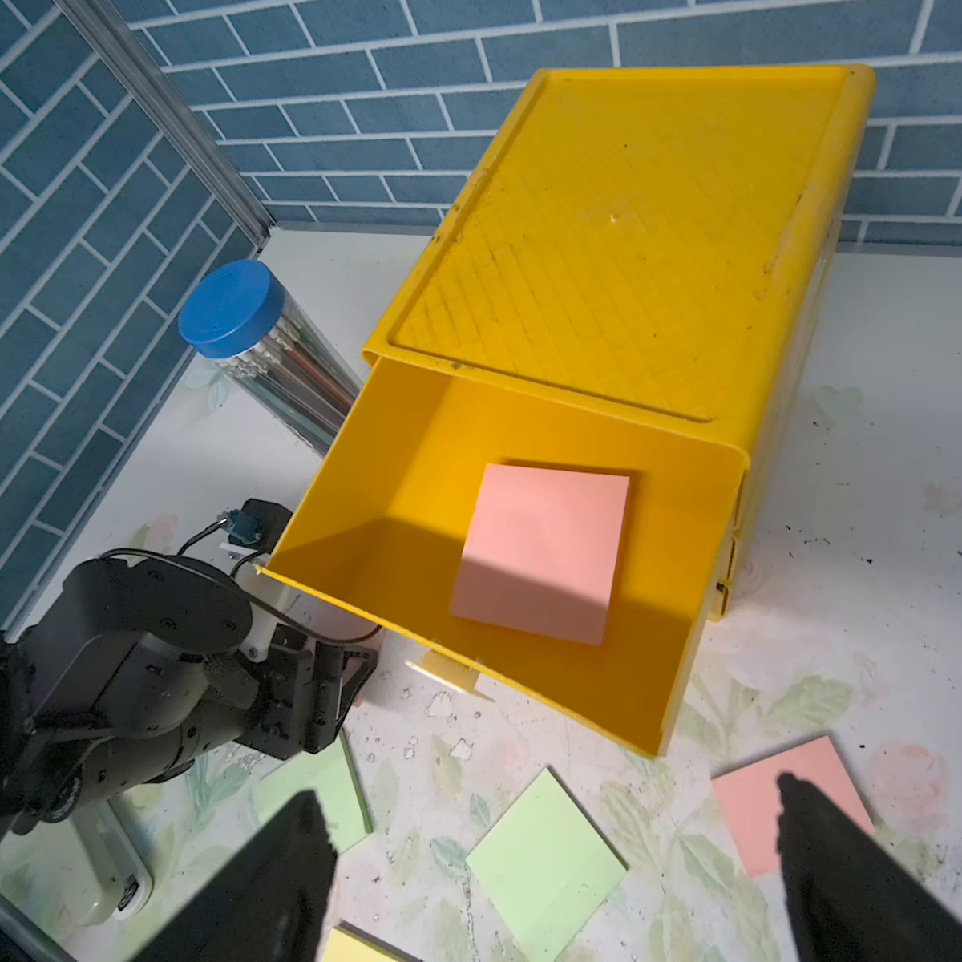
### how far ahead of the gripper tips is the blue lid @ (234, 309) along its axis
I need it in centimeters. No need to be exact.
29 cm ahead.

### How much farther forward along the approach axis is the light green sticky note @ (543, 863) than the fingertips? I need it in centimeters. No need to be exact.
Approx. 15 cm.

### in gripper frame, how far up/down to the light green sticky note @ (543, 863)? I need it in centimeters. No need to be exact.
It's 27 cm down.

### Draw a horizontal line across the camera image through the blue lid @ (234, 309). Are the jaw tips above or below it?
In the camera image, the jaw tips are below the blue lid @ (234, 309).

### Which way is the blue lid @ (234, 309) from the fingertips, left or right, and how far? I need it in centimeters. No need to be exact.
20 cm to the left, more or less.

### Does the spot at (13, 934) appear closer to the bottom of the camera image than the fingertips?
Yes.

